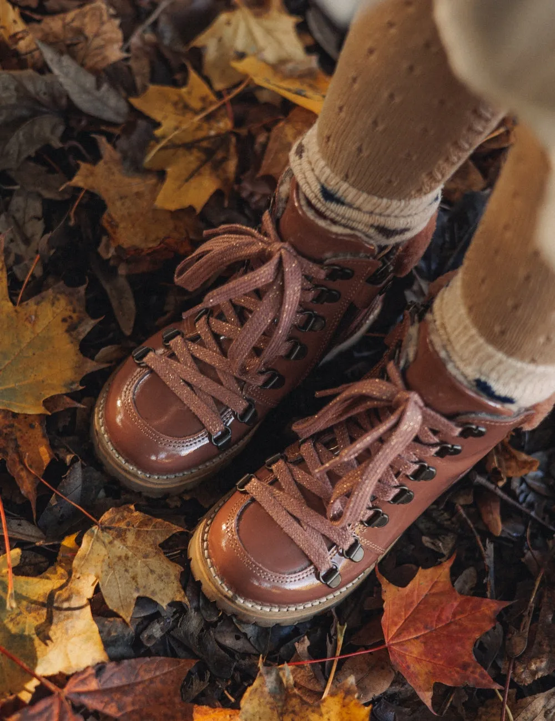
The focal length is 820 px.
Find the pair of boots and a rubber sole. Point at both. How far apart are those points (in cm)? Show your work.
Pair of boots: pixel (335, 451), depth: about 40.7 cm
Rubber sole: pixel (248, 605), depth: about 40.6 cm
Gap across the image: about 8.8 cm
Depth gap = 40.7 - 40.6 = 0.1 cm
Total distance = sqrt(gap across the image^2 + depth gap^2) = sqrt(8.8^2 + 0.1^2) = 8.8 cm
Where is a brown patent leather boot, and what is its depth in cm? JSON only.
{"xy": [342, 490], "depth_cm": 38.4}
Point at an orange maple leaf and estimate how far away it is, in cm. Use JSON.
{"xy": [436, 631], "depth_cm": 41.6}
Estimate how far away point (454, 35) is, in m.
0.25
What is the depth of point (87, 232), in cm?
49.7
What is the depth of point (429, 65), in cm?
30.5
